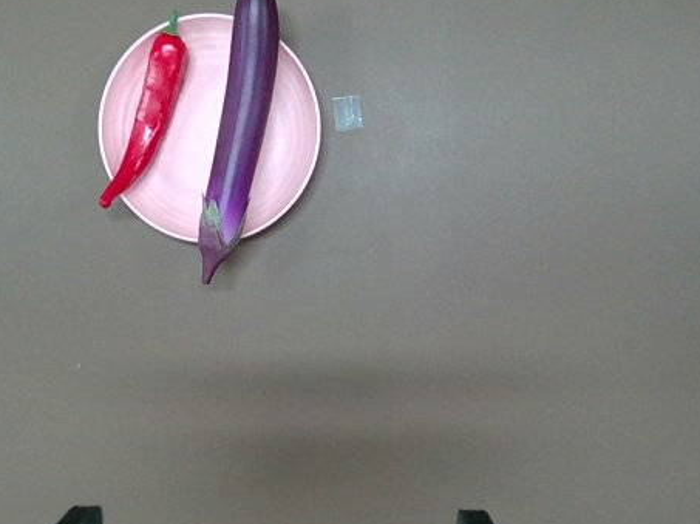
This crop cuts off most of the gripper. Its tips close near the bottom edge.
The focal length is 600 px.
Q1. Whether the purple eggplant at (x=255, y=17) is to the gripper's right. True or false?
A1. False.

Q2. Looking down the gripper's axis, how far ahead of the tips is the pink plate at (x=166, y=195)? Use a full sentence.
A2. In the pointing direction, the distance still to close between the jaws and the pink plate at (x=166, y=195) is 39.8 centimeters.

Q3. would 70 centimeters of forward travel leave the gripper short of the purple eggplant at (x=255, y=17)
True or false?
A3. False.

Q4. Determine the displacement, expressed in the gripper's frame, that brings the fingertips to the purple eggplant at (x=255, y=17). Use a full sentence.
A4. The hand-frame displacement from the fingertips to the purple eggplant at (x=255, y=17) is 4.2 centimeters to the left, 25.4 centimeters up and 33.5 centimeters forward.

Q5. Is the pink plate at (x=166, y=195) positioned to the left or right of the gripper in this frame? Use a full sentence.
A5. To center on the pink plate at (x=166, y=195), the arm must translate left.

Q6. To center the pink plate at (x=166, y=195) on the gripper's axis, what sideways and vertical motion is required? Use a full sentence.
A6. To center the pink plate at (x=166, y=195) on the tool axis, the gripper moves 13.2 centimeters to the left and 11.9 centimeters up.

